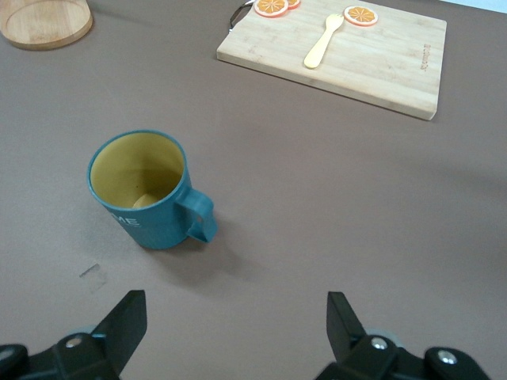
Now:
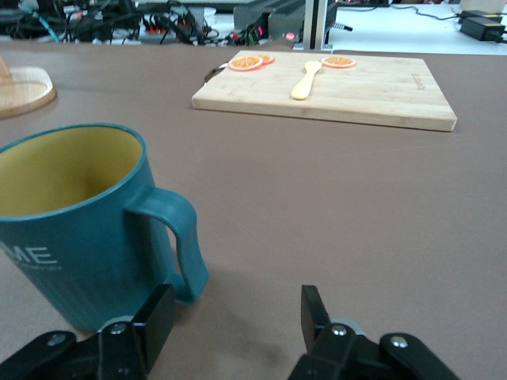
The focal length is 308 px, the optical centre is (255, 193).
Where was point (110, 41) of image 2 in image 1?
out of view
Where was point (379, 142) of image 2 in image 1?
[365, 124]
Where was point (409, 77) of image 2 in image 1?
[419, 50]
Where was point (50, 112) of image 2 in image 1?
[92, 45]
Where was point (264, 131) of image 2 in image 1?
[274, 98]
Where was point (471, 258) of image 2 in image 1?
[386, 235]
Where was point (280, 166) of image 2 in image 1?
[280, 138]
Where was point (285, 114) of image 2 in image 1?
[295, 80]
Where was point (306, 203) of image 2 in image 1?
[291, 176]
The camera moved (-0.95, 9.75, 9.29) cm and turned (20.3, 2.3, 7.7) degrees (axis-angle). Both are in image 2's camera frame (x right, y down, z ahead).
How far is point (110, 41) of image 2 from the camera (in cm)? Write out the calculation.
Same point in image 1: out of view, so can't triangulate
Depth ≈ 78.4 cm
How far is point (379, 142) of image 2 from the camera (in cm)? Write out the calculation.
Same point in image 1: (365, 124)
Lens distortion: small
Corrected for the turn = (365, 124) rotated by (-20.3, -2.3, -7.7) degrees = (346, 222)
Parallax in y = 222 - 142 = 80 px
Pixels from centre = 222 - 193 = 29 px
Depth = (focal length * move down - pixels from centre * move ahead) / parallax = (308 * 9.75 - 29 * 9.29) / 80 = (3003 - 269.41) / 80 = 2733.59 / 80 = 34.2 cm
